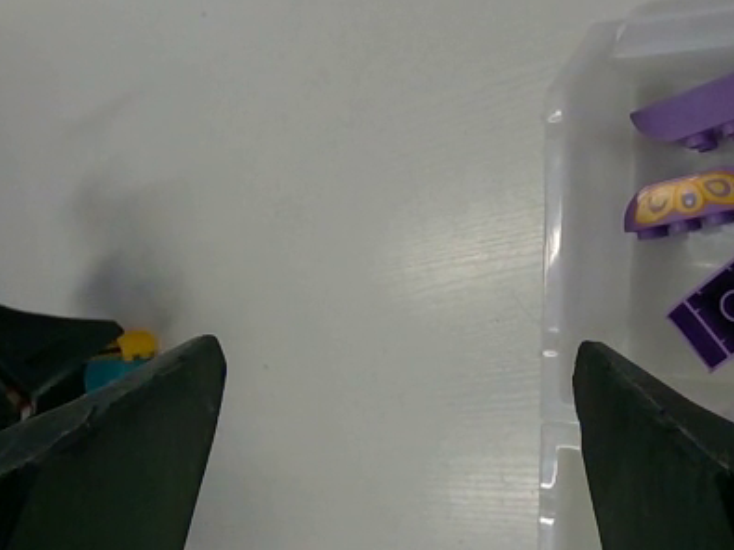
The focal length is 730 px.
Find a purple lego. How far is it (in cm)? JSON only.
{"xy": [731, 104], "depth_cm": 30.4}
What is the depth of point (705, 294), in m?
0.304
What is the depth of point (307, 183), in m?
0.490
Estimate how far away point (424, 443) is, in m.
0.442
